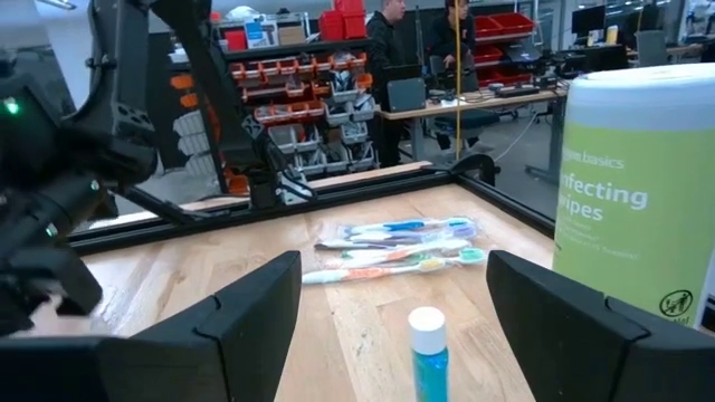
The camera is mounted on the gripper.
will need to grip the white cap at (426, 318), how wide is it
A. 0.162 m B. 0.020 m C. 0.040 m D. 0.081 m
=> B
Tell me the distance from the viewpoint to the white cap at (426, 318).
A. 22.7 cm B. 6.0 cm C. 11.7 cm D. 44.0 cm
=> A
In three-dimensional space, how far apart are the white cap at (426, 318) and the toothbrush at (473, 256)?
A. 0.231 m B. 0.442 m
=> A
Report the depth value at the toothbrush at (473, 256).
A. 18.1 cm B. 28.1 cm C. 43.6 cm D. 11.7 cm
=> C
